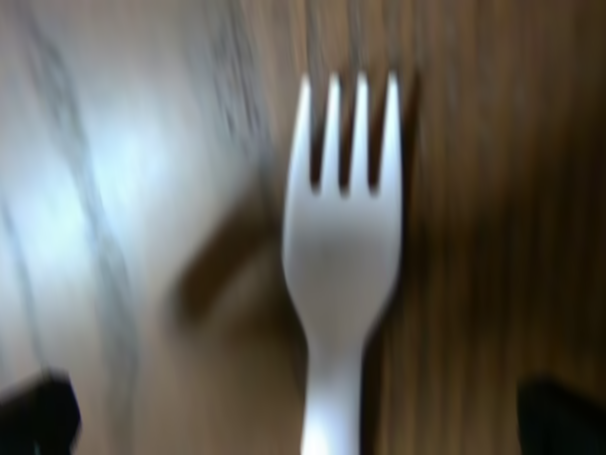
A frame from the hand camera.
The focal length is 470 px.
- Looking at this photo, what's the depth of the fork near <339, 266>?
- 11.2 centimetres
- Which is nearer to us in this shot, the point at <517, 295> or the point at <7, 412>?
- the point at <7, 412>
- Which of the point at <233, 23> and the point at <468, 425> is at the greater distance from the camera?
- the point at <468, 425>
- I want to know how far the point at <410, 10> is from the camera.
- 9.6 centimetres
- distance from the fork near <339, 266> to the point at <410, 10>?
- 5.7 centimetres
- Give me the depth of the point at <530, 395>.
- 9.1 centimetres
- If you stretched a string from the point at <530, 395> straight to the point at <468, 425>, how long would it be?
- 3.7 centimetres
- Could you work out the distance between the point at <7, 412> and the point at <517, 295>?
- 10.8 centimetres
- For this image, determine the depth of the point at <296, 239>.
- 11.0 centimetres
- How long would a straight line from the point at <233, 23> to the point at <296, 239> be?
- 4.9 centimetres
